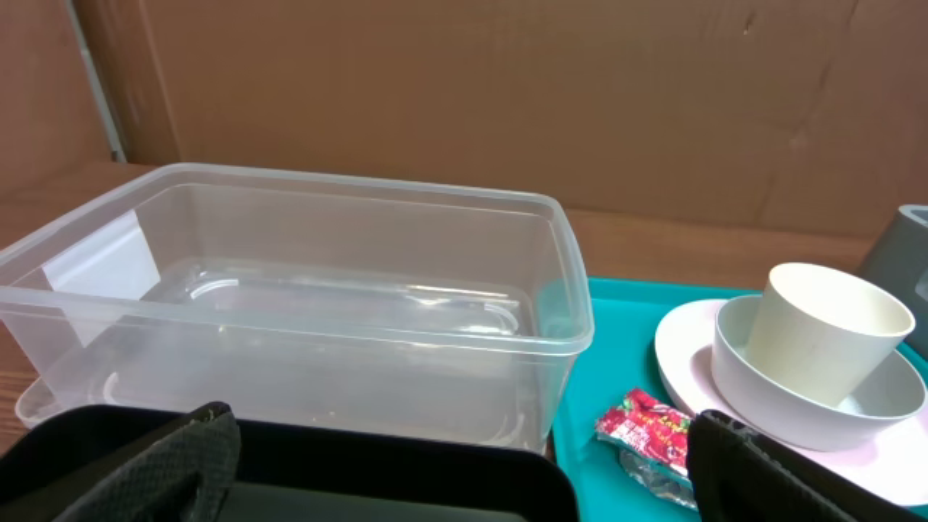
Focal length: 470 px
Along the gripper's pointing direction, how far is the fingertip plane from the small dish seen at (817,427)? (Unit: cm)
Approx. 13.6 centimetres
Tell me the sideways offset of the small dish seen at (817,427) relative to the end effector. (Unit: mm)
210 millimetres to the right
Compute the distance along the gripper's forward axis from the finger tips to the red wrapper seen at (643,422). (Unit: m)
Approx. 0.147 metres
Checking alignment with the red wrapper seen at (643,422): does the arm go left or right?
Right
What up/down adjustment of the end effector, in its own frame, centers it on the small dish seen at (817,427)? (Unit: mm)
138 millimetres down
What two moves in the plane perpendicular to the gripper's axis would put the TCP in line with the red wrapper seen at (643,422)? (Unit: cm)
11.1 centimetres to the right, then 14.5 centimetres down
